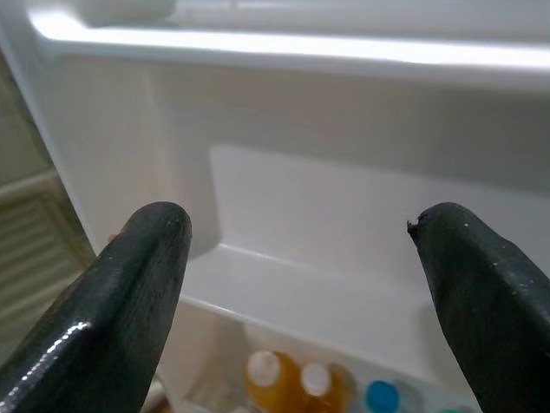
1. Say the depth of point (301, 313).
271 millimeters.
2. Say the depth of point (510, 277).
65 millimeters.
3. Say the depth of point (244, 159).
254 millimeters.
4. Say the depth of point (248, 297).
285 millimeters.
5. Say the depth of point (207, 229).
312 millimeters.
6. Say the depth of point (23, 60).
183 millimeters.
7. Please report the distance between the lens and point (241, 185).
271 millimeters.
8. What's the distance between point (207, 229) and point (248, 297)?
70 millimeters.
